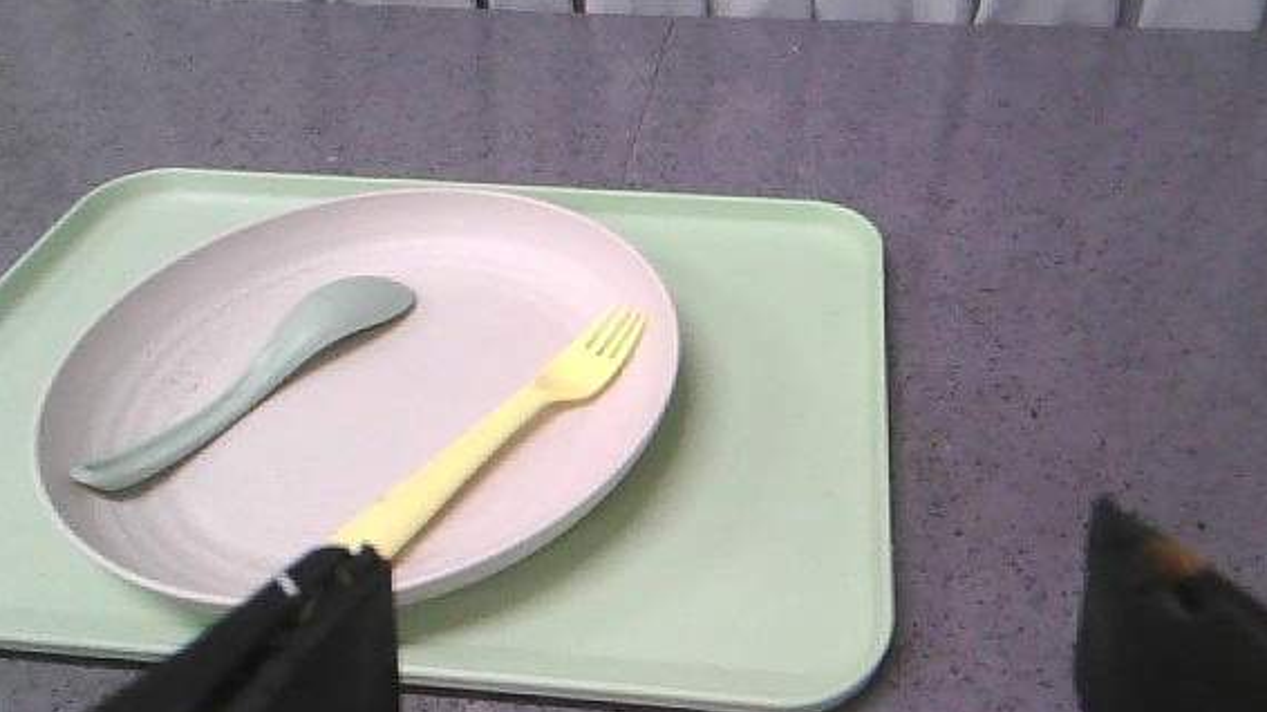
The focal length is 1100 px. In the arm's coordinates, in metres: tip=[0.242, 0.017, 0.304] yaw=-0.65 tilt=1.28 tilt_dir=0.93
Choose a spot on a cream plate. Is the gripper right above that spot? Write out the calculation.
Cream plate: at (513, 274)
Where the gripper would land: below the image
Error right in the image ≈ -0.096 m
Error up in the image ≈ 0.318 m
Image right, in the arm's axes = (cos(yaw), sin(yaw)) = (cos(-0.65), sin(-0.65)) = (0.796, -0.605)
Image up, in the arm's axes = (-sin(yaw), cos(yaw)) = (0.605, 0.796)
Move = error right × image right + error up × image up = -0.096 × (0.796, -0.605) + 0.318 × (0.605, 0.796) = (0.116, 0.311) m
New position = tip + move = (0.242, 0.017) + (0.116, 0.311) = (0.358, 0.328) m
Distance to move = √(0.116² + 0.311²) = 0.332 m
Lined up (within 0.02 m)? 0.332 ≥ 0.02, so no
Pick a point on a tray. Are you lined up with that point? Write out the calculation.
Tray: at (726, 585)
Where the gripper would land: below the image
Error right in the image ≈ -0.007 m
Error up in the image ≈ 0.159 m
Image right, in the arm's axes = (cos(yaw), sin(yaw)) = (cos(-0.65), sin(-0.65)) = (0.796, -0.605)
Image up, in the arm's axes = (-sin(yaw), cos(yaw)) = (0.605, 0.796)
Move = error right × image right + error up × image up = -0.007 × (0.796, -0.605) + 0.159 × (0.605, 0.796) = (0.091, 0.131) m
New position = tip + move = (0.242, 0.017) + (0.091, 0.131) = (0.333, 0.148) m
Distance to move = √(0.091² + 0.131²) = 0.160 m
Lined up (within 0.02 m)? 0.160 ≥ 0.02, so no
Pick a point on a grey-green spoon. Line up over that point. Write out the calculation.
Grey-green spoon: at (348, 305)
Where the gripper would land: below the image
Error right in the image ≈ -0.157 m
Error up in the image ≈ 0.286 m
Image right, in the arm's axes = (cos(yaw), sin(yaw)) = (cos(-0.65), sin(-0.65)) = (0.796, -0.605)
Image up, in the arm's axes = (-sin(yaw), cos(yaw)) = (0.605, 0.796)
Move = error right × image right + error up × image up = -0.157 × (0.796, -0.605) + 0.286 × (0.605, 0.796) = (0.048, 0.323) m
New position = tip + move = (0.242, 0.017) + (0.048, 0.323) = (0.290, 0.340) m
Distance to move = √(0.048² + 0.323²) = 0.327 m
Lined up already (within 0.02 m)? 0.327 ≥ 0.02, so no
